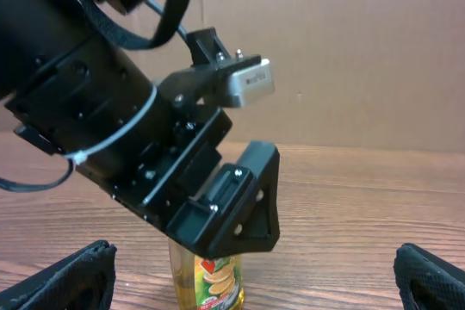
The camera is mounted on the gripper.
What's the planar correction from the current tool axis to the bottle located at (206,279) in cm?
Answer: 4.4 centimetres left, then 11.0 centimetres down
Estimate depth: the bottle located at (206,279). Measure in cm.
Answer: roughly 22.0 centimetres
